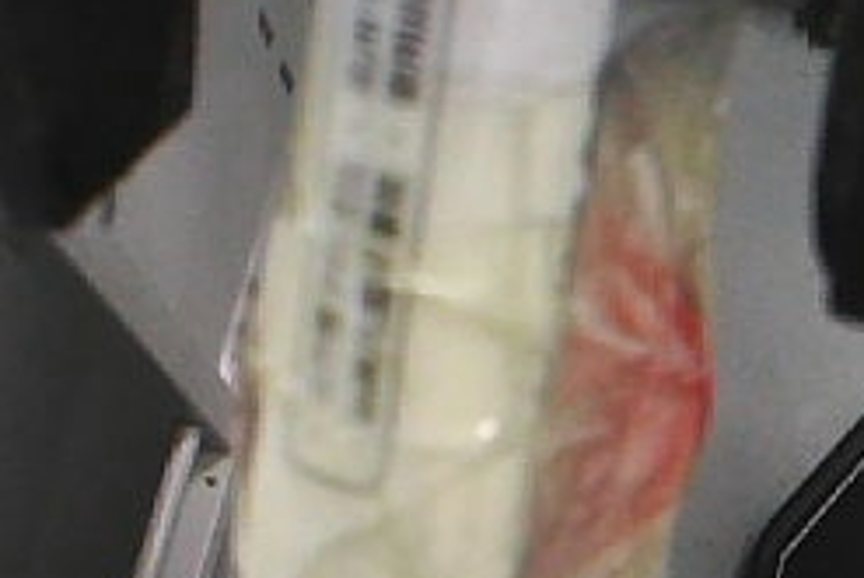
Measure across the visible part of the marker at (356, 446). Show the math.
Physical span ≈ 1.4 cm
Edge pixels: (254, 433), (531, 469)
Span in the image = √((531 − 254)² + (469 − 433)²) = 279 px
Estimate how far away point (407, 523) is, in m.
0.087
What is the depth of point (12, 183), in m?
0.096
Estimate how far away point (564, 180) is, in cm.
8.3
